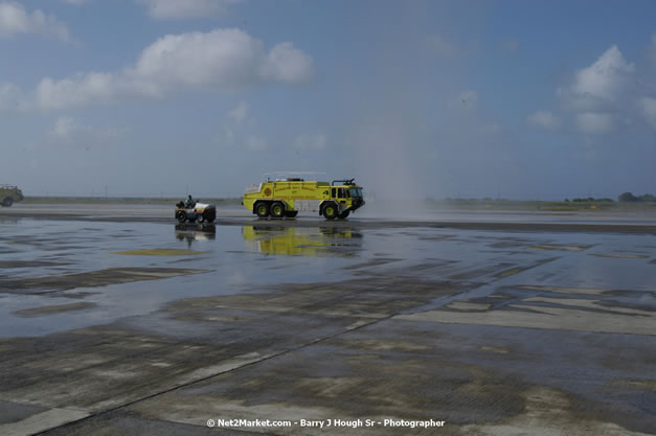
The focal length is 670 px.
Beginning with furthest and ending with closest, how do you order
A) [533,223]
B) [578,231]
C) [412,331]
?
[533,223] → [578,231] → [412,331]

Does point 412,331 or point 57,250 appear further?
point 57,250

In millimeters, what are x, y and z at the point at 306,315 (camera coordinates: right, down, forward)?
(-342, 1516, 10469)

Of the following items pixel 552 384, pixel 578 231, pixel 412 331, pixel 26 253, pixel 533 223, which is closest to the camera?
pixel 552 384

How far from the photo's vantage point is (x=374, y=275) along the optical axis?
1565cm

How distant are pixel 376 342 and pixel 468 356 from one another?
128 cm

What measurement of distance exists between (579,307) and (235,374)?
6724mm

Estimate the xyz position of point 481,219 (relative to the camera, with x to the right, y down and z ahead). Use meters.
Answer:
(11.26, 0.08, 49.19)

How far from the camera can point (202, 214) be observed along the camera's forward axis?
131 feet

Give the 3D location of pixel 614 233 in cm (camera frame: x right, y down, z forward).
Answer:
(1373, 75, 3219)

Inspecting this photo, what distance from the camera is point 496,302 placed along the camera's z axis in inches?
465

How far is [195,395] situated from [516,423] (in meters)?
2.85

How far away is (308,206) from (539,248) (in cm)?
2640

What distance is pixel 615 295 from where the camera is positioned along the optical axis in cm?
1268

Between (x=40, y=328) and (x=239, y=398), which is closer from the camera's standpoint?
(x=239, y=398)

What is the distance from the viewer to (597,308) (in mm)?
11156

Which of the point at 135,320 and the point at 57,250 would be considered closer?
the point at 135,320

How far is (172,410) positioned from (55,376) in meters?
1.76

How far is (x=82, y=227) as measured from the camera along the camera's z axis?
35.8m

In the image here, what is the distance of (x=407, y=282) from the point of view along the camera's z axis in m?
14.3

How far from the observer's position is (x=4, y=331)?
910cm

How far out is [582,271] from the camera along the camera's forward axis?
1662 centimetres

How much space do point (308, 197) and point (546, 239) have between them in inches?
920
